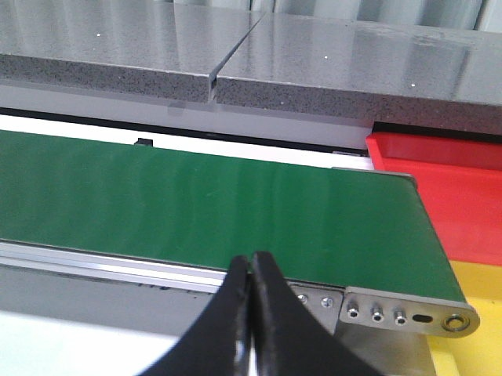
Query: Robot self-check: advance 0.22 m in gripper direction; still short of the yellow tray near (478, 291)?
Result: No.
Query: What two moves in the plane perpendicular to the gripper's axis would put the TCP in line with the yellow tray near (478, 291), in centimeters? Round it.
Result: Right 19 cm, down 13 cm.
